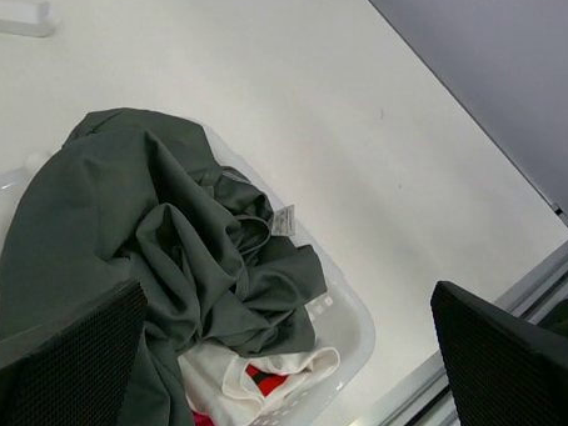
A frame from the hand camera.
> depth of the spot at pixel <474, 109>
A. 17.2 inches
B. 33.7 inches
B
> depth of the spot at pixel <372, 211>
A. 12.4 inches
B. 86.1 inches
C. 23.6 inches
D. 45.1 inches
C
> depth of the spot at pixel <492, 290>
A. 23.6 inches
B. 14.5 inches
A
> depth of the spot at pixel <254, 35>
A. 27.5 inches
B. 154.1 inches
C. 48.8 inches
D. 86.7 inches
A
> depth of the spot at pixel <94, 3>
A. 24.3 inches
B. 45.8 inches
A
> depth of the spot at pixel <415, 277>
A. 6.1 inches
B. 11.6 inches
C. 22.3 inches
C
